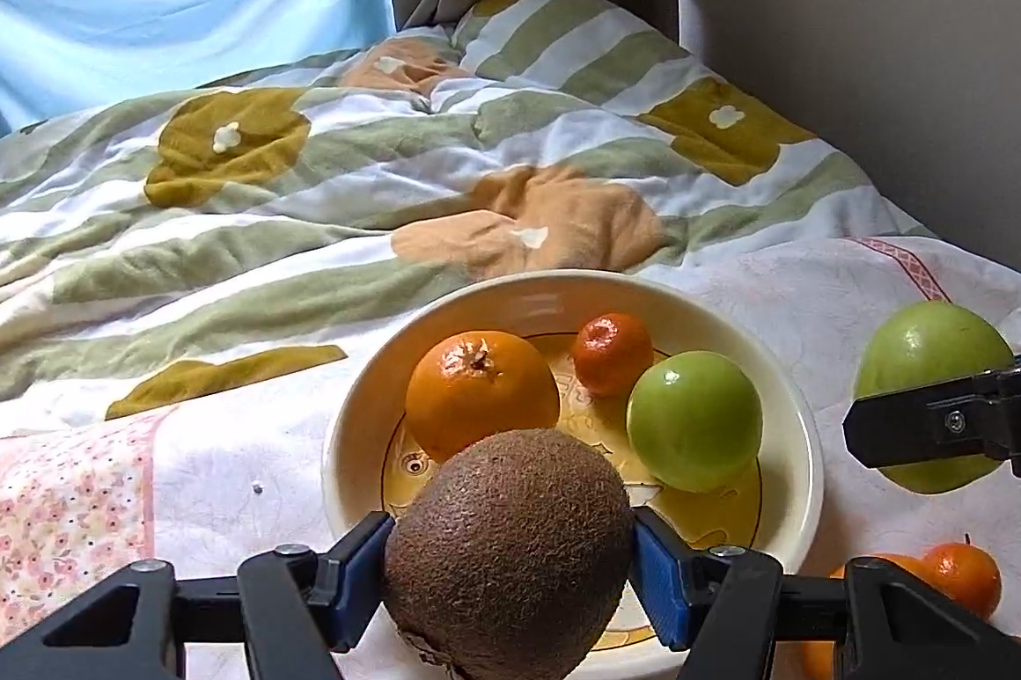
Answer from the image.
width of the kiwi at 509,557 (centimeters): 4.6
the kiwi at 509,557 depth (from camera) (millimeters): 119
